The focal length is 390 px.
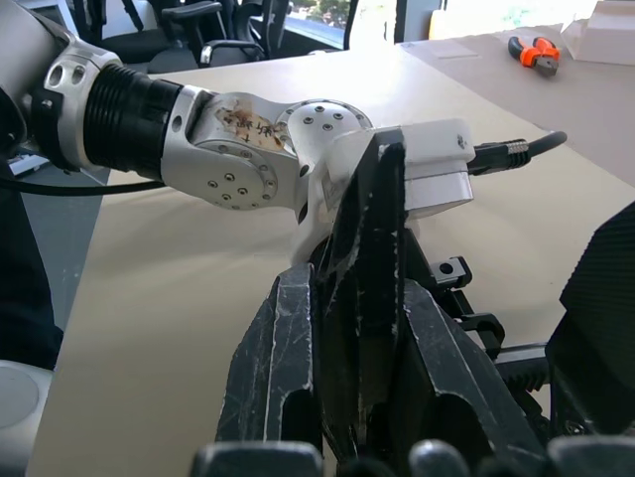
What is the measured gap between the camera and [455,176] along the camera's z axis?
0.12 m

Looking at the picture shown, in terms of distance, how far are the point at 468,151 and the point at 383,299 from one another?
7.2 cm

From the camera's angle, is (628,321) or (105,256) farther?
(105,256)

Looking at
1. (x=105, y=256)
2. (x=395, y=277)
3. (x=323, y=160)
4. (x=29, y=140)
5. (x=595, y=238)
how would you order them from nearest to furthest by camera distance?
(x=395, y=277)
(x=595, y=238)
(x=323, y=160)
(x=29, y=140)
(x=105, y=256)

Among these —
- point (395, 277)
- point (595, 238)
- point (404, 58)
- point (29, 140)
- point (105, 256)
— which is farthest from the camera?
point (404, 58)

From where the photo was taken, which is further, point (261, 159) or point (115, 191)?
point (115, 191)

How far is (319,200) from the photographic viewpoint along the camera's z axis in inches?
6.10

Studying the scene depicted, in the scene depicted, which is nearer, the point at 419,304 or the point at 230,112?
the point at 419,304

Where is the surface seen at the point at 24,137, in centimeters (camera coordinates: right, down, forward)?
(-15.2, -4.9, 19.8)

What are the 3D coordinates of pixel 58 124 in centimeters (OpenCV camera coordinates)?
(-13.0, -5.4, 19.2)

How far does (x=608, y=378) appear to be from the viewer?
0.09m

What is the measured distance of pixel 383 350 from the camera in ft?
0.22

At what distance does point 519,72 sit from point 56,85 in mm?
522

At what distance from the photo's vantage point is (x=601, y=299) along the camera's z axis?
8.8 cm

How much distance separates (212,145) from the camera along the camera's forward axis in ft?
0.66

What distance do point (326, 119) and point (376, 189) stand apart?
0.16m

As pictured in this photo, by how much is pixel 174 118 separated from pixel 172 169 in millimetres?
27

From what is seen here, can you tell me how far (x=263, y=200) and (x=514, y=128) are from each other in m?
0.28

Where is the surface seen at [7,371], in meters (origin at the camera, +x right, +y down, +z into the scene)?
(-0.268, 0.120, 0.329)

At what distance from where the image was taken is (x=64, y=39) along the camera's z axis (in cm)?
20.3

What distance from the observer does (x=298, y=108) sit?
8.49 inches

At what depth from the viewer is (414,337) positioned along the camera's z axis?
0.215 ft
